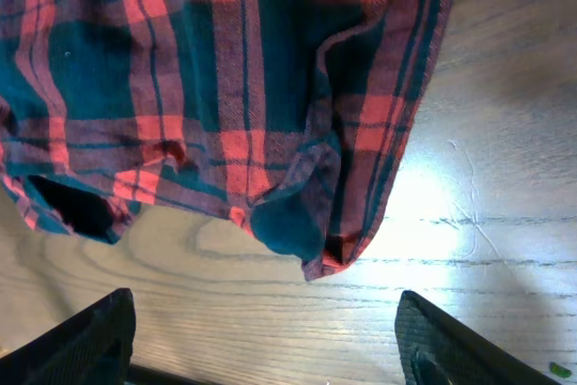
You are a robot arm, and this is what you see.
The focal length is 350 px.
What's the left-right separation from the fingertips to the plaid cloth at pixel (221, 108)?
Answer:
1.9cm to the left
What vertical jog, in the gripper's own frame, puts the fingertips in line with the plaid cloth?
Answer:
4.1cm up
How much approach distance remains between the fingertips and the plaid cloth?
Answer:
7.9cm
